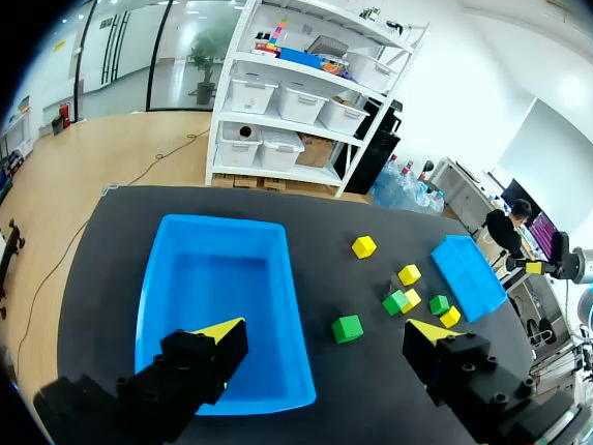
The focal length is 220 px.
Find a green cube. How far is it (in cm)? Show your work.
Pixel: (348, 328)
Edges: (333, 333), (360, 324)
Span in the image = √((360 − 333)² + (333 − 324)²) = 28 px
Actual span ≈ 3.9 cm
Depth = focal length × actual span / span in the image = 220 × 3.9 / 28 = 30.6 cm
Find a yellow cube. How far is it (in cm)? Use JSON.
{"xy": [363, 247], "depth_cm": 41.0}
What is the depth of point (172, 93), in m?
1.746
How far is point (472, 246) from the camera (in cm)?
55.8
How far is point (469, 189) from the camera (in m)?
2.492
